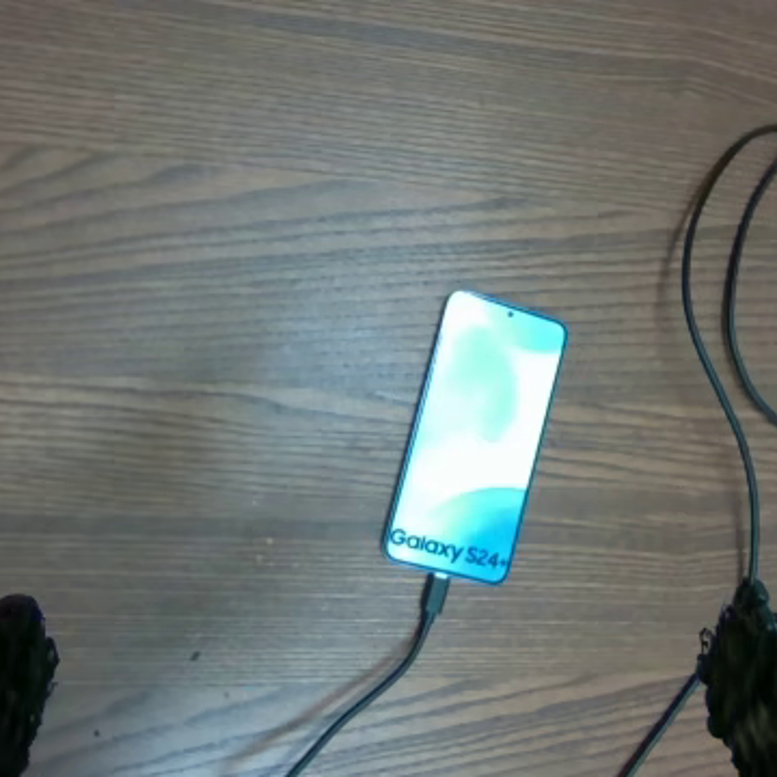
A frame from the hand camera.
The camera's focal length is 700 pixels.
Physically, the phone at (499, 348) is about 15.8 cm in length.
